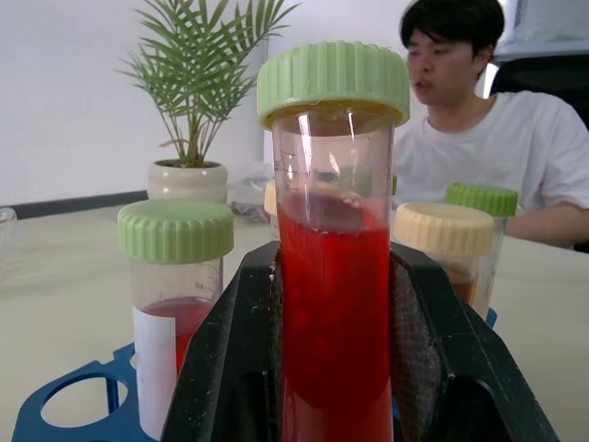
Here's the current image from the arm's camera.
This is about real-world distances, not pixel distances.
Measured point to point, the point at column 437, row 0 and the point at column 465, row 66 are 14.1 cm apart.
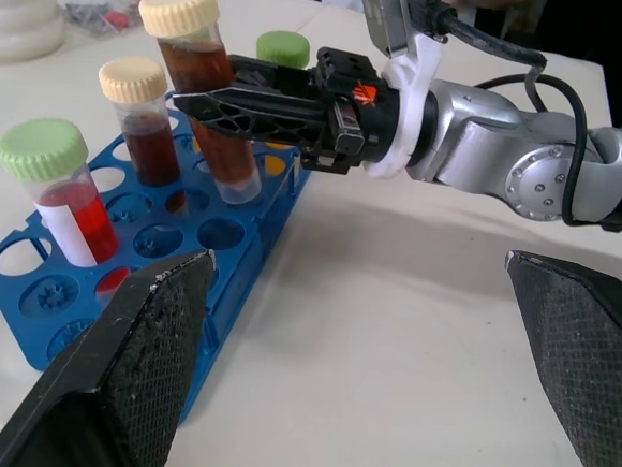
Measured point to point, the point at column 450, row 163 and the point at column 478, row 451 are 15.5 cm apart.
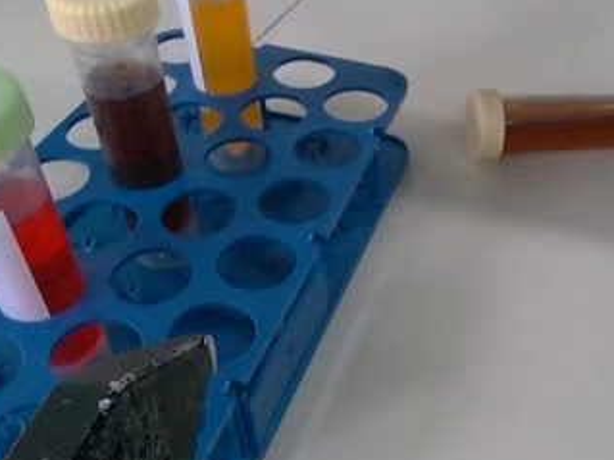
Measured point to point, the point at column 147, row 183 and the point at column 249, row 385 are 9.9 cm apart.
